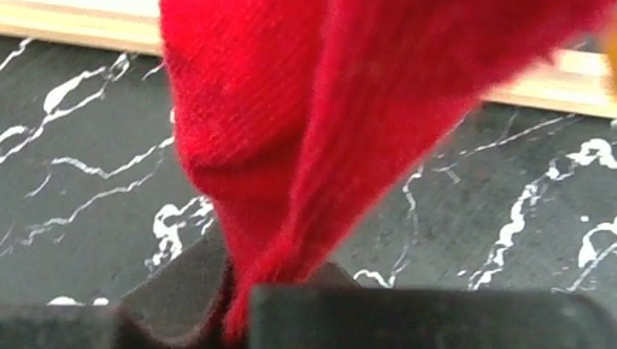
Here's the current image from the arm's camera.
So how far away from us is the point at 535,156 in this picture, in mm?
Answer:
341 mm
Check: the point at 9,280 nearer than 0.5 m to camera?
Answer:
yes
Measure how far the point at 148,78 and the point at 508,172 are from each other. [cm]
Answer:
20.9 cm
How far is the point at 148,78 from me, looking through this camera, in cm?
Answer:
35.2 cm
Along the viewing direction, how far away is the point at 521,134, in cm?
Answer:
34.6 cm
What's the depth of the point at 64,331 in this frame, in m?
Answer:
0.032 m
